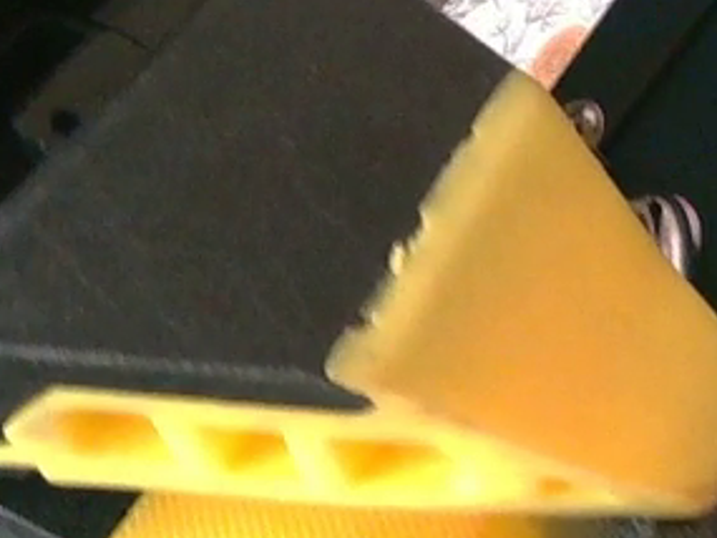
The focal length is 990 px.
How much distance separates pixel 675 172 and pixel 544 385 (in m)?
0.050

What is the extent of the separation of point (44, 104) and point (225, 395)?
3.6 cm

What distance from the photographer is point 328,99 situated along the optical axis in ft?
0.286

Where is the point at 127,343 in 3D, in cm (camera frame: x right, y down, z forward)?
(-1.7, 0.5, 7.5)

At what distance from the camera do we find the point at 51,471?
0.301 feet

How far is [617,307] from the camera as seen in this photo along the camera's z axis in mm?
84

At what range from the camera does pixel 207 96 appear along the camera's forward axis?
8.7 cm

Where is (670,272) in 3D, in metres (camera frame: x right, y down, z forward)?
(0.028, 0.000, 0.087)

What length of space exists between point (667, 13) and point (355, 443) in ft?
0.223

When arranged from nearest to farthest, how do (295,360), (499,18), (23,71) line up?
(295,360) → (23,71) → (499,18)

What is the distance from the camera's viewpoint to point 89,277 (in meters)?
0.077

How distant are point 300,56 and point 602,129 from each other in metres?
0.049

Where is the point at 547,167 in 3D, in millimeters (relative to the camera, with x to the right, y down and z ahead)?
(16, -9, 85)

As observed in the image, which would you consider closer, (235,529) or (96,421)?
(96,421)

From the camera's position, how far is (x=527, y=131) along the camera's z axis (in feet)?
0.278

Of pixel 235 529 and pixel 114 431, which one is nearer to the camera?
pixel 114 431

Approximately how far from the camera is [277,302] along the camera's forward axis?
76 millimetres

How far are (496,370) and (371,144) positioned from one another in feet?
0.072

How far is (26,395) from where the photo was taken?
8.0cm

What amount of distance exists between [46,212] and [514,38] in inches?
17.17

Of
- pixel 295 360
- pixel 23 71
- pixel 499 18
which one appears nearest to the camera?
pixel 295 360

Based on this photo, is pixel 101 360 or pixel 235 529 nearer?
pixel 101 360

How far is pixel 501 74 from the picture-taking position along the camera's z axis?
3.47 inches
